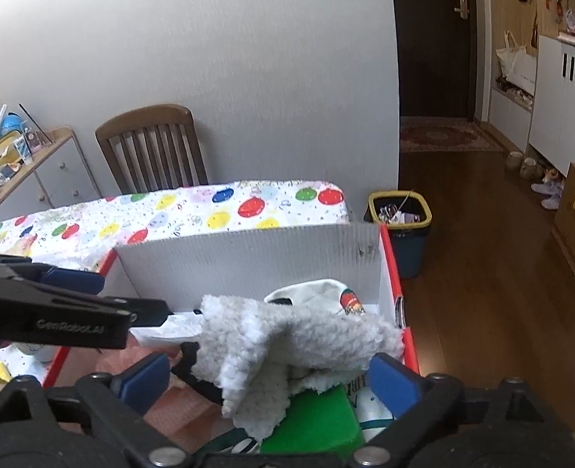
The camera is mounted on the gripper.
Which of these two is further from the camera: pixel <234, 247>, the green block at <311, 424>?
Answer:
Pixel <234, 247>.
Need the farther of pixel <401, 108> and pixel <90, 73> from the camera.
Answer:
Pixel <401, 108>.
Checking: how far is pixel <441, 98> from my camera right now?
Answer:
260.0 centimeters.
Say the depth of pixel <453, 307>.
Answer:
123.2 centimeters.
Please compute the straight-line distance between pixel <453, 307> and the green block at <311, 424>.
Answer:
121.9 centimeters.
What's the camera's distance to pixel <561, 377>?
Answer:
89.4 centimeters.
